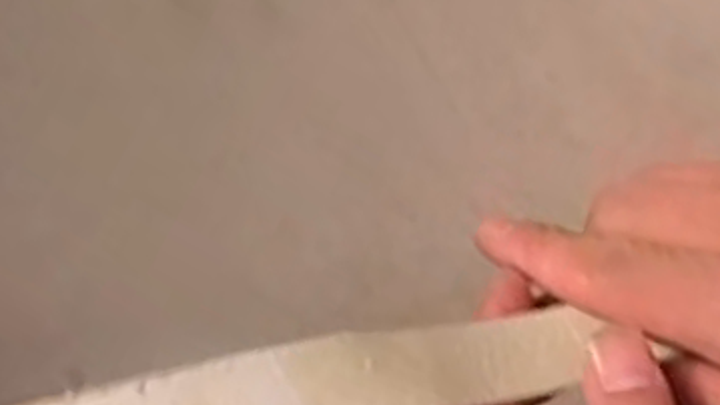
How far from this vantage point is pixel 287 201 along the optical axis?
132.6cm

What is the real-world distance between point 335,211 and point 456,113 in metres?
0.174

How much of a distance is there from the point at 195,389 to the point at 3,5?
1126mm

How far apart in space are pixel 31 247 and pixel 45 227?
0.027 meters

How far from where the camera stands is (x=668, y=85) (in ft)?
4.286

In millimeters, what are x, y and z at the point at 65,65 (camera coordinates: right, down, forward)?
(-324, -151, 1300)

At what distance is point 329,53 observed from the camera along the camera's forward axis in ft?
4.370

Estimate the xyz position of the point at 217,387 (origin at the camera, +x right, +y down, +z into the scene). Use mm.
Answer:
(-30, 40, 250)

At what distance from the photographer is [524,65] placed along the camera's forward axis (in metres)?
1.320

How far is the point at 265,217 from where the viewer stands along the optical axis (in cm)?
132.4

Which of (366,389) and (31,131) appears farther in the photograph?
(31,131)

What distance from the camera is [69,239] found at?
129.6cm

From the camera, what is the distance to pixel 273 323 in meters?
1.316

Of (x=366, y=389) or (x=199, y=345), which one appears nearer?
(x=366, y=389)

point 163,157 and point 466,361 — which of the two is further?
point 163,157

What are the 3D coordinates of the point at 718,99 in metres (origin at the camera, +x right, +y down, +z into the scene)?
(0.395, -0.113, 1.310)

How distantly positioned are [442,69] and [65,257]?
468mm

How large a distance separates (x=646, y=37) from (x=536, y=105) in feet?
0.463

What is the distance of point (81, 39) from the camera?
130.1 centimetres

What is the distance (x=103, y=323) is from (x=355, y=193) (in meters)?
0.316

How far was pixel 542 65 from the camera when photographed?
1318mm
